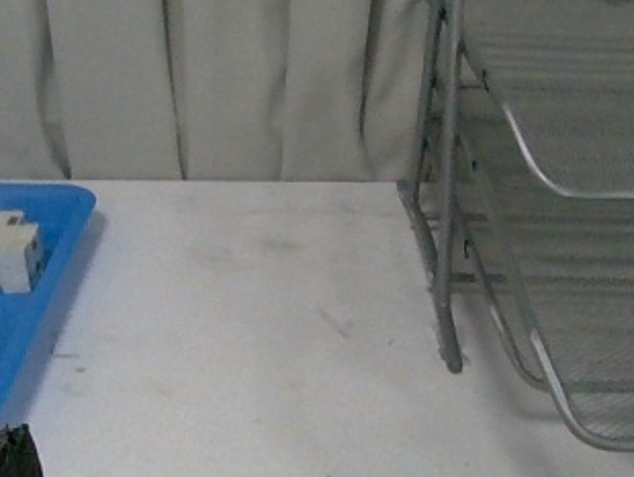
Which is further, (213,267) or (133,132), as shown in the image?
(133,132)

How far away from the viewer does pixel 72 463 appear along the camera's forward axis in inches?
17.87

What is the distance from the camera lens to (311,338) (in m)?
0.57

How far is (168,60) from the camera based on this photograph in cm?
70.8

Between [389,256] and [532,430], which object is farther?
[389,256]

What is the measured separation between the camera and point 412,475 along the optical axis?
1.493 feet

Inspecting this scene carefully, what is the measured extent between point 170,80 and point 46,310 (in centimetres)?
26.7

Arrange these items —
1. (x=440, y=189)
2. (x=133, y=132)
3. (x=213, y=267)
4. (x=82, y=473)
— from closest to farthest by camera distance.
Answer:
1. (x=82, y=473)
2. (x=440, y=189)
3. (x=213, y=267)
4. (x=133, y=132)

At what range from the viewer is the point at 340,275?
2.098ft

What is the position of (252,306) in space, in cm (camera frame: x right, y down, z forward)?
(-4.8, 5.0, 59.9)

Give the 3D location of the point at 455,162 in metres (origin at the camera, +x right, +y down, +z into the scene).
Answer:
(0.093, -0.051, 0.557)

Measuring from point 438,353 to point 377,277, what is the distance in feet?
0.33

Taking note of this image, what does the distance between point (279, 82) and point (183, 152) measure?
11.6cm

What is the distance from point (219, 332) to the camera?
1.862ft

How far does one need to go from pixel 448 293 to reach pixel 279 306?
0.403ft

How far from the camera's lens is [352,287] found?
2.042 ft

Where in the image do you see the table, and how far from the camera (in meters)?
[242, 377], 0.525 meters

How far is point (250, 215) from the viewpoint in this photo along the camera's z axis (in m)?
0.72
